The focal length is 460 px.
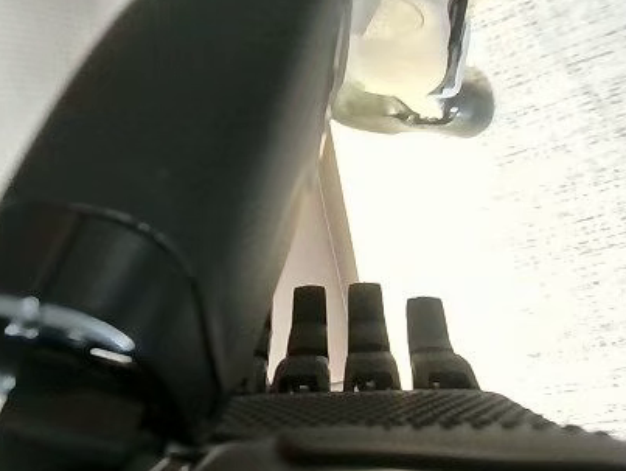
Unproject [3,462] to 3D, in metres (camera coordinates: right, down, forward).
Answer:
(-0.035, 0.026, 0.051)

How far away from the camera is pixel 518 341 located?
1.851ft

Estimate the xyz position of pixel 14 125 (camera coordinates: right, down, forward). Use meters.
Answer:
(-0.171, -0.063, 0.273)

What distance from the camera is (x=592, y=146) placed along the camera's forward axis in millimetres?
528

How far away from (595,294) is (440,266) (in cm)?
17.0

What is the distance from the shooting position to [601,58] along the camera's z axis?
520mm

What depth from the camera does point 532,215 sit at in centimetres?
54.9

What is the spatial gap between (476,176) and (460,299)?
0.488ft

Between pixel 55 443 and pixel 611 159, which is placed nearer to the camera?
pixel 55 443

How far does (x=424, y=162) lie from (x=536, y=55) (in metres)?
0.158

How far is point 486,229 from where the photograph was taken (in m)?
0.564

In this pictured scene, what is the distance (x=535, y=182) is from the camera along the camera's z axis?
21.49 inches

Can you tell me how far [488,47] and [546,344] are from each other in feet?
1.139

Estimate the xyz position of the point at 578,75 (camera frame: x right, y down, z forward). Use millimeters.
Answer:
(284, -170, 527)

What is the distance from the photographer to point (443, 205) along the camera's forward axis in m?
0.577

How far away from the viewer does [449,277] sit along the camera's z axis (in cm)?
58.2

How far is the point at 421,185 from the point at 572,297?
21.4 centimetres

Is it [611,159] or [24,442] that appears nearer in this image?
[24,442]

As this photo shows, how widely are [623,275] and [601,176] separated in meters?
0.112

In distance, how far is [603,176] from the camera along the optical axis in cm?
52.6
